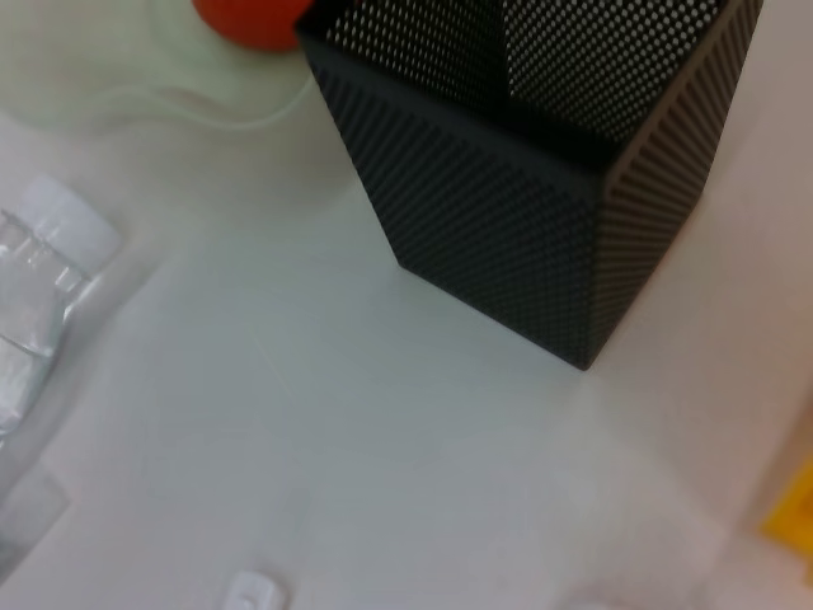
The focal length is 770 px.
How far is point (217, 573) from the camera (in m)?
0.230
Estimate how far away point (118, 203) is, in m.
0.290
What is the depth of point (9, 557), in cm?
23.9
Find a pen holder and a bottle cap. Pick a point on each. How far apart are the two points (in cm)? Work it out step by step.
Pen holder: at (508, 192), depth ≈ 16.6 cm
Bottle cap: at (64, 224), depth ≈ 29.1 cm
Difference in the image plane ≈ 15.2 cm
Depth difference = 29.1 − 16.6 = 12.5 cm
Straight-line distance = √(difference in the image plane² + depth difference²) = √(15.2² + 12.5²) = 19.7 cm
